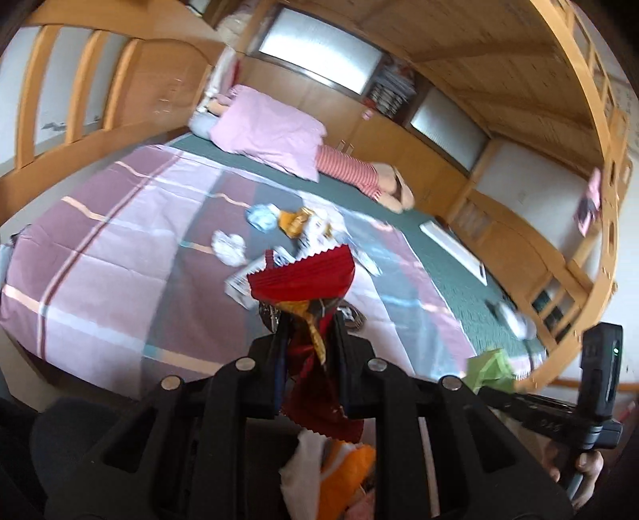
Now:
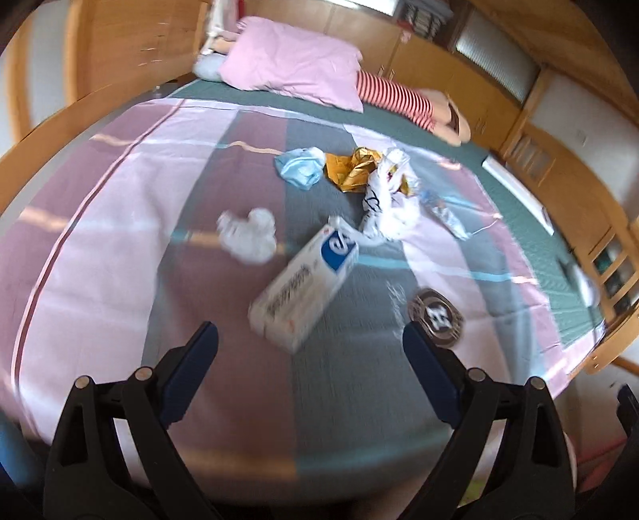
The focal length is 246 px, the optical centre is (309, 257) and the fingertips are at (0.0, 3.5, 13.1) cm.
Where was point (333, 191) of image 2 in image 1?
[282, 235]
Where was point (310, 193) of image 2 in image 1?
[267, 234]
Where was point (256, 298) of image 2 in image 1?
[229, 281]
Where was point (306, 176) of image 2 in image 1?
[265, 223]
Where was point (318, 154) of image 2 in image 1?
[274, 210]
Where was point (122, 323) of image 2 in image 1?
[148, 281]
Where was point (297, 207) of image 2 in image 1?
[257, 241]
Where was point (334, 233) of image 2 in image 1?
[277, 254]
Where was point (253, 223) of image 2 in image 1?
[231, 240]
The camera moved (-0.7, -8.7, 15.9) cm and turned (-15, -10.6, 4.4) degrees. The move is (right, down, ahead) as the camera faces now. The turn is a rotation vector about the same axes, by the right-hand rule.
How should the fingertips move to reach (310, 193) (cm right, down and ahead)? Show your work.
Same point in image 1: (267, 234)
Lens distortion: too large to triangulate
Estimated depth ≈ 33.1 cm
Right of the camera ≈ 0.2 cm
Down from the camera ≈ -8.8 cm
Offset = (right, down, depth) − fingertips = (0.2, -8.8, 33.1) − (0.0, 3.5, 13.1) = (0.2, -12.3, 20.0) cm
Between the fingers? no
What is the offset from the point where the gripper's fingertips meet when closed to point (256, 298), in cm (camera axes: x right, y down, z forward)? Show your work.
Same point in image 1: (229, 281)
Lens distortion: small
With the camera's turn undone = (229, 281) rotated by (15, 10.6, -4.4) degrees = (276, 221)
Parallax in y = 221 − 298 = -77 px
Pixels from centre = 221 − 257 = -36 px
Depth = (focal length × move down − pixels from centre × move ahead) / parallax = (246 × (-8.7) − (-36) × 15.9) / (-77) = (-2140.2 − (-572.4)) / (-77) = -1567.8 / (-77) = 20.4 cm
Right of the camera = (x − centre x) × depth / focal length = (256 − 309) × 20.4 / 246 = -4.4 cm
Down from the camera = (y − centre y) × depth / focal length = (298 − 257) × 20.4 / 246 = 3.4 cm
Offset = (right, down, depth) − fingertips = (-4.4, 3.4, 20.4) − (0.0, 3.5, 13.1) = (-4.4, -0.1, 7.3) cm
Between the fingers? no
